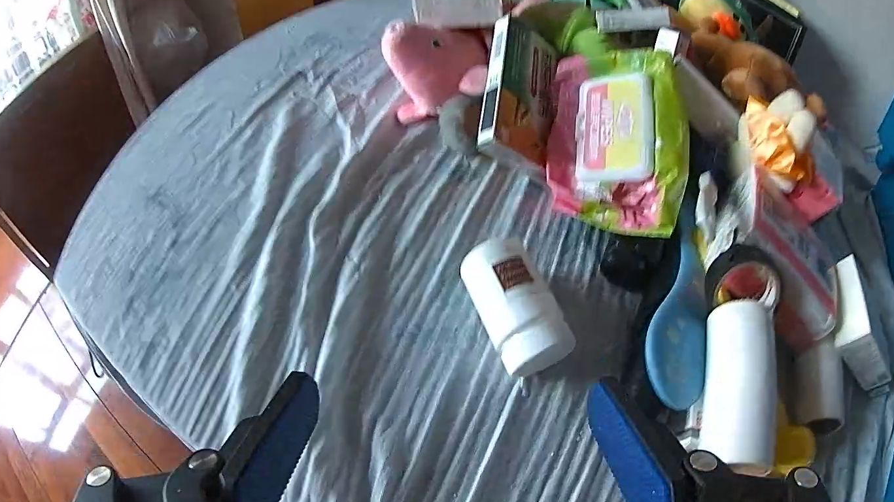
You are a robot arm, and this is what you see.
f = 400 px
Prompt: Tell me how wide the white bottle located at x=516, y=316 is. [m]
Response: Around 0.043 m across.

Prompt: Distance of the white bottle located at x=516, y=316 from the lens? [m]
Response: Approximately 0.214 m.

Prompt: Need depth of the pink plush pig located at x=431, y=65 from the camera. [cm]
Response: Somewhere near 32.3 cm.

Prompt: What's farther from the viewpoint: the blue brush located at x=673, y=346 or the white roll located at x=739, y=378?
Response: I think the blue brush.

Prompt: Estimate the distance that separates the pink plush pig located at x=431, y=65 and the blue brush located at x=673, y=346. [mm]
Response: Just about 291 mm.

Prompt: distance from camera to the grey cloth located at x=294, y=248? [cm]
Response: Close to 28.3 cm.

